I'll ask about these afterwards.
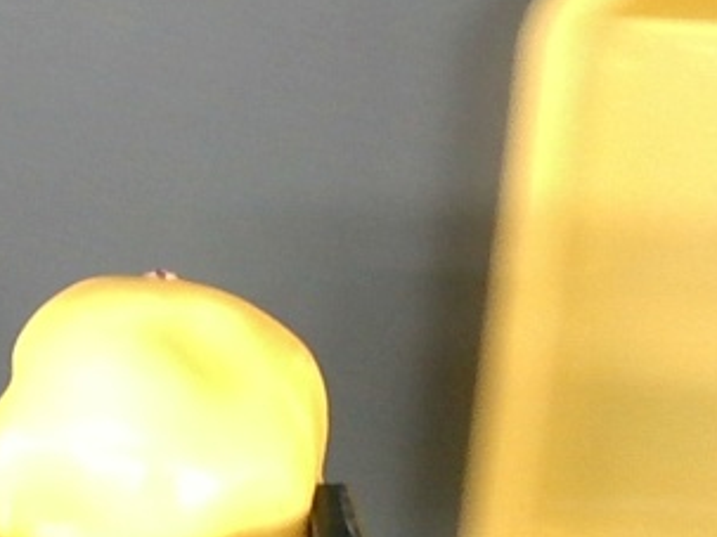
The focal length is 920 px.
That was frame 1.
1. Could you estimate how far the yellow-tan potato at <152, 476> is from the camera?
Close to 13.5 cm.
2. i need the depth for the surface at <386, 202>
I'd say 33.9 cm.
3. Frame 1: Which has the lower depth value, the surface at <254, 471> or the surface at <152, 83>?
That's the surface at <254, 471>.
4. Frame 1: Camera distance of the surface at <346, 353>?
The camera is 35.2 cm from the surface at <346, 353>.
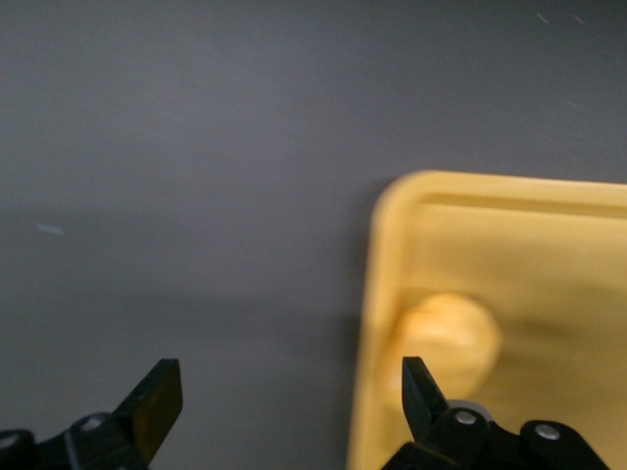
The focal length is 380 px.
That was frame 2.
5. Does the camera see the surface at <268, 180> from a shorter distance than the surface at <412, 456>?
no
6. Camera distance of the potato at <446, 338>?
Maybe 25.5 cm.
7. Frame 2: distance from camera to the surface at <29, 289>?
About 31.7 cm.
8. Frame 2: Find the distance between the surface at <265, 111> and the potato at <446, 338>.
Roughly 20.3 cm in a straight line.
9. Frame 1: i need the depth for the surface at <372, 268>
Its depth is about 34.5 cm.
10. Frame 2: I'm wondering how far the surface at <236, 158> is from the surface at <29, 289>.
21.2 cm or so.
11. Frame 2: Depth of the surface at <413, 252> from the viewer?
Roughly 27.8 cm.
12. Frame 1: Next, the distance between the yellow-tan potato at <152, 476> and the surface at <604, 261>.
My estimate is 24.3 cm.
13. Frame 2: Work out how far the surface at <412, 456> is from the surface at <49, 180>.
Approximately 33.1 cm.
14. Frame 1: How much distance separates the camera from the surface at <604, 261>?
Somewhere near 34.5 cm.
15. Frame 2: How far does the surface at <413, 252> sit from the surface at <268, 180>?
My estimate is 11.9 cm.
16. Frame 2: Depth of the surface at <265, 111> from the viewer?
It's roughly 27.4 cm from the lens.
